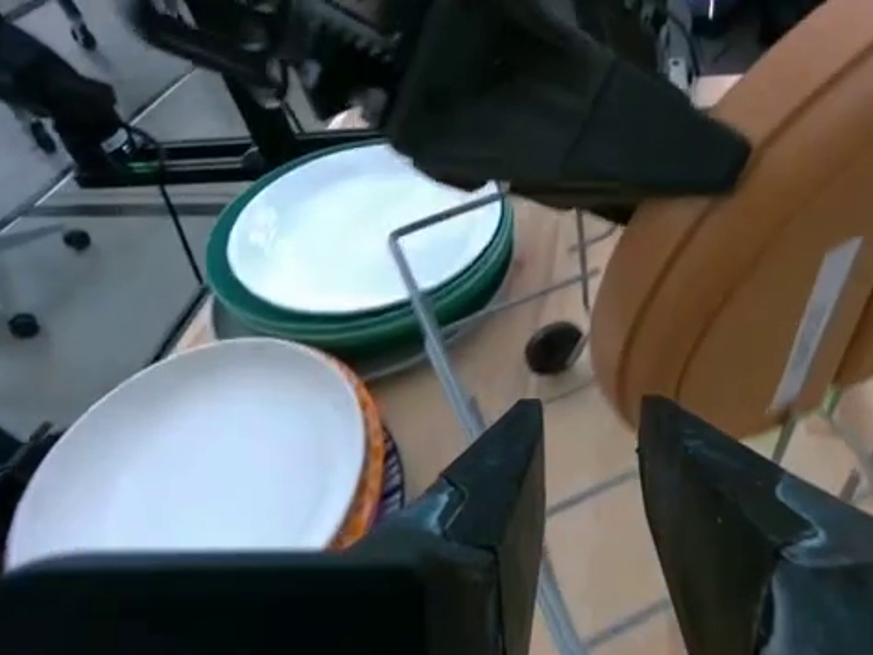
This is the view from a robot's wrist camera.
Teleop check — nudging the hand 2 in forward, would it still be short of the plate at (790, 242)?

No

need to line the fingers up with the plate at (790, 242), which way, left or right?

From what I can see, right.

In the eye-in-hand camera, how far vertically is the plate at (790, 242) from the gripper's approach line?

Moving 1 in up aligns it.

